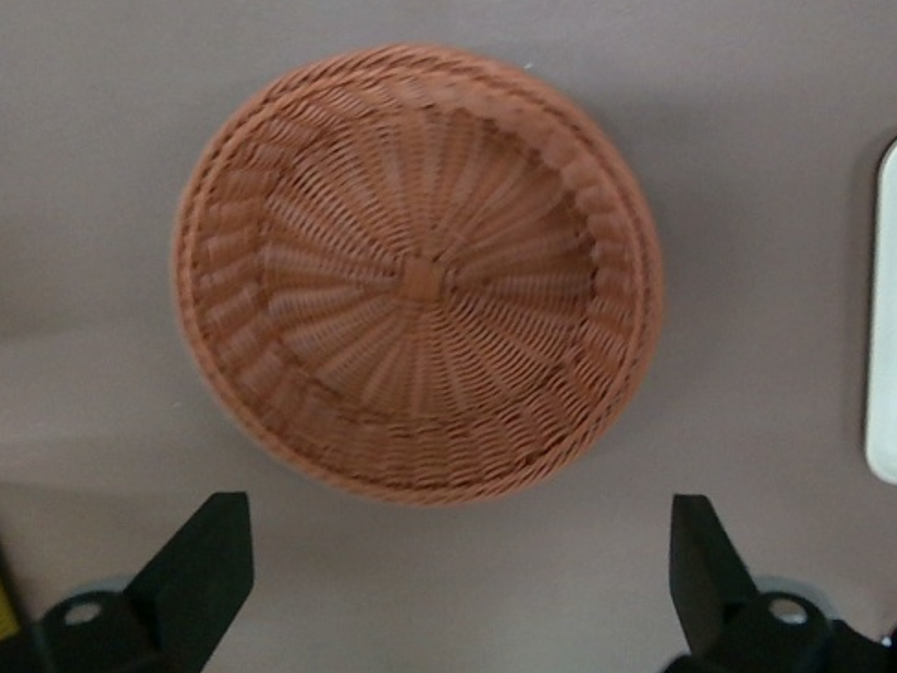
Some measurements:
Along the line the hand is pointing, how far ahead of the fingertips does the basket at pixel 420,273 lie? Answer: ~12.0 inches
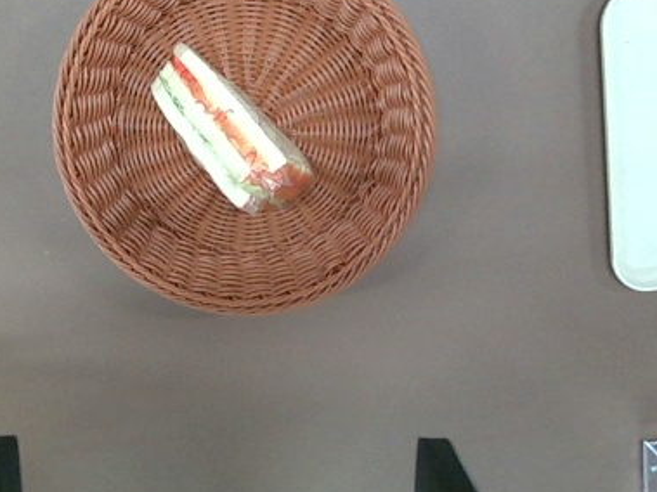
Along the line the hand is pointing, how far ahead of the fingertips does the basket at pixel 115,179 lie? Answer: ~16.1 inches
